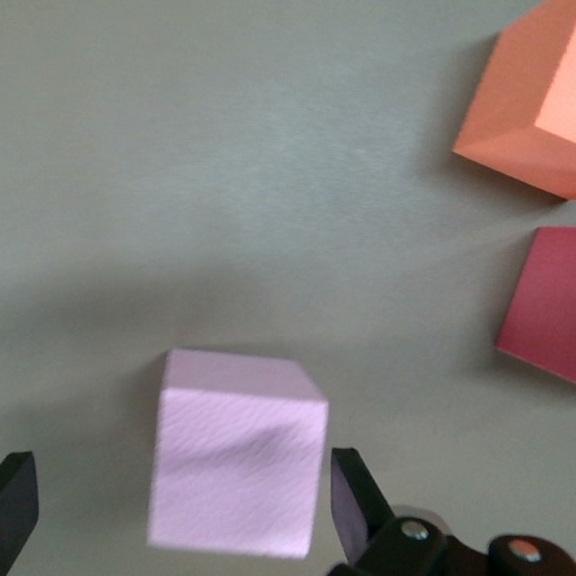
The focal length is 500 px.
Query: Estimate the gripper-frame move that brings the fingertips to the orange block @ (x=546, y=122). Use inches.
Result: right by 5.1in, up by 4.4in, forward by 1.0in
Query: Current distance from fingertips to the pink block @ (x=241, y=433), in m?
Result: 0.028m
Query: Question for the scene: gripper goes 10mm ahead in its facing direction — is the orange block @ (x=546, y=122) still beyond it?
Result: yes
